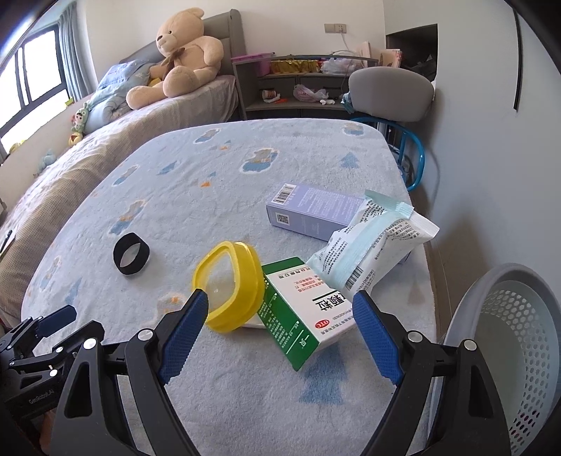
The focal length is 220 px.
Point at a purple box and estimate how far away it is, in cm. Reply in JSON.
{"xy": [312, 210], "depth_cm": 20.6}
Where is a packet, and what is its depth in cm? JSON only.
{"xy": [372, 249], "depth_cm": 15.1}
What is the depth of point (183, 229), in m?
0.256
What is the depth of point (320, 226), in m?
0.207
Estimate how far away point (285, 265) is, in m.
0.167
